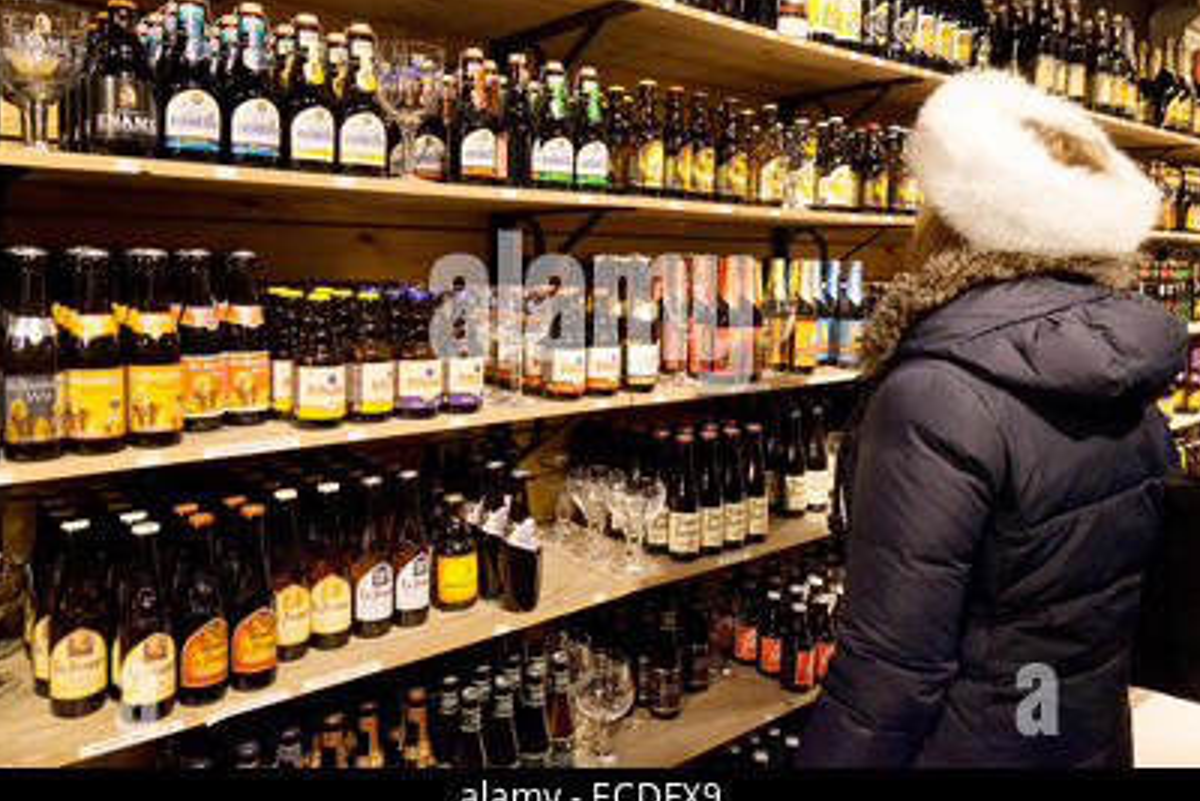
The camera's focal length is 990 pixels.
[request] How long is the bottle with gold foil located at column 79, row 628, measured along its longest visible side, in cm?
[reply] I'd say 22.8 centimeters.
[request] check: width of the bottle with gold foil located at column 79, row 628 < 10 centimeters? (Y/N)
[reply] Y
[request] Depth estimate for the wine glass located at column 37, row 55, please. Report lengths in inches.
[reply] Somewhere near 42.1 inches.
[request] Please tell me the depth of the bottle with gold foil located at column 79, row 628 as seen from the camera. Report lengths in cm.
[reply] I'd say 116.0 centimeters.
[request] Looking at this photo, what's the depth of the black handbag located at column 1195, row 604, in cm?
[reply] Looks like 112.5 centimeters.
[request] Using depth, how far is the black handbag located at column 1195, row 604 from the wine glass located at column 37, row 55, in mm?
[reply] It comes to 1417 millimeters.
